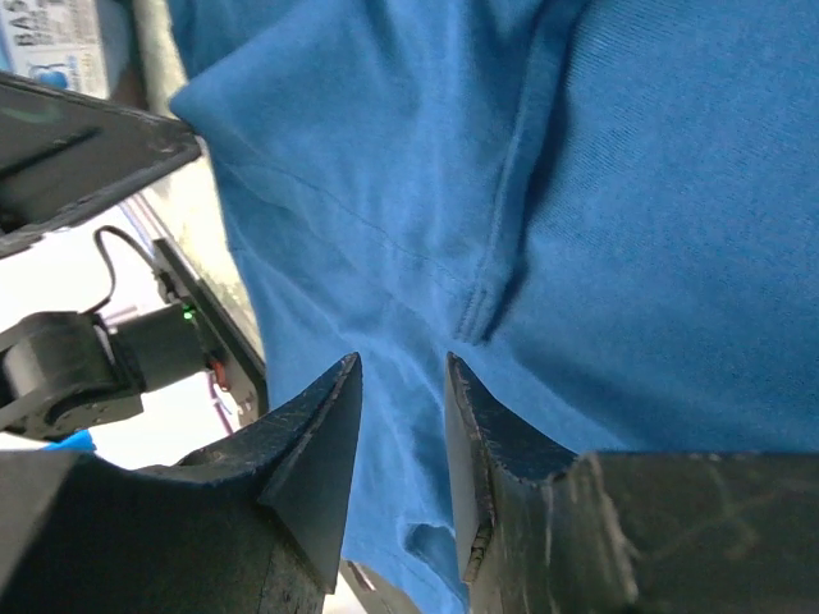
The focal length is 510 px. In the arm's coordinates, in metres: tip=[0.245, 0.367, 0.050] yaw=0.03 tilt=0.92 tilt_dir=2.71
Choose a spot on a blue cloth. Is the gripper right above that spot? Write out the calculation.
Blue cloth: at (561, 192)
Where the gripper would land: (469, 333)
Gap right in the image ~ 0.027 m
Gap up in the image ~ 0.052 m
Image right, in the arm's axes = (cos(yaw), sin(yaw)) = (cos(0.03), sin(0.03)) = (1.000, 0.030)
Image up, in the arm's axes = (-sin(yaw), cos(yaw)) = (-0.030, 1.000)
Move = gap right * image right + gap up * image up = 0.027 * (1.000, 0.030) + 0.052 * (-0.030, 1.000) = (0.025, 0.053) m
New position = tip + move = (0.245, 0.367) + (0.025, 0.053) = (0.270, 0.420) m
Distance to move = sqrt(0.025**2 + 0.053**2) = 0.059 m
Lined up (within 0.02 m)? 0.059 >= 0.02, so no
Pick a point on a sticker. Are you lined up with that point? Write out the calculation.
Sticker: at (53, 44)
Where the gripper would land: (469, 333)
Gap right in the image ~ -0.285 m
Gap up in the image ~ 0.081 m
Image right, in the arm's axes = (cos(yaw), sin(yaw)) = (cos(0.03), sin(0.03)) = (1.000, 0.030)
Image up, in the arm's axes = (-sin(yaw), cos(yaw)) = (-0.030, 1.000)
Move = gap right * image right + gap up * image up = -0.285 * (1.000, 0.030) + 0.081 * (-0.030, 1.000) = (-0.287, 0.072) m
New position = tip + move = (0.245, 0.367) + (-0.287, 0.072) = (-0.042, 0.439) m
Distance to move = sqrt((-0.287)**2 + 0.072**2) = 0.296 m
Lined up (within 0.02 m)? 0.296 >= 0.02, so no
